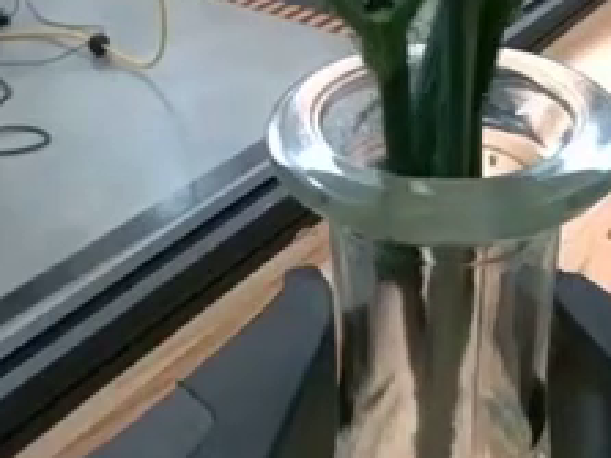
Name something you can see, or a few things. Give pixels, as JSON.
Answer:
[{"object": "clear glass vase", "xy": [439, 212]}]

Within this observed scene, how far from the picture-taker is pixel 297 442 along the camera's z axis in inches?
2.83

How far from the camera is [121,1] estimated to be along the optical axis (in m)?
2.99

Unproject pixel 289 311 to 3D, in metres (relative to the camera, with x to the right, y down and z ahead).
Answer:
(-0.002, 0.008, 0.095)

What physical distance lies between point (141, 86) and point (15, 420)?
7.502ft

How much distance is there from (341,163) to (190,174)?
2027mm

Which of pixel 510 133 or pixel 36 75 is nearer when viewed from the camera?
pixel 510 133

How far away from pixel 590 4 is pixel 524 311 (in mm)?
417

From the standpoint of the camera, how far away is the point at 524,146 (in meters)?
0.09

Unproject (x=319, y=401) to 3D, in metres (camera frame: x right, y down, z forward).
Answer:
(0.001, 0.015, 0.082)

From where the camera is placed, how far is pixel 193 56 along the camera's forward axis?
260.8 cm

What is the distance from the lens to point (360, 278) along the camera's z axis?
0.283ft

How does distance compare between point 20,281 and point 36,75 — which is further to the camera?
point 36,75

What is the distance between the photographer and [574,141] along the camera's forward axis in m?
0.08

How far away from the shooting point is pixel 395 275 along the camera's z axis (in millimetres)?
84

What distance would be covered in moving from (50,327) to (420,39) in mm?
217

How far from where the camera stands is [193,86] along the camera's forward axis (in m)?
2.44

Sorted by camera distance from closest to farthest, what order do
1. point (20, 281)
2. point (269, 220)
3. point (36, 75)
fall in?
point (269, 220)
point (20, 281)
point (36, 75)
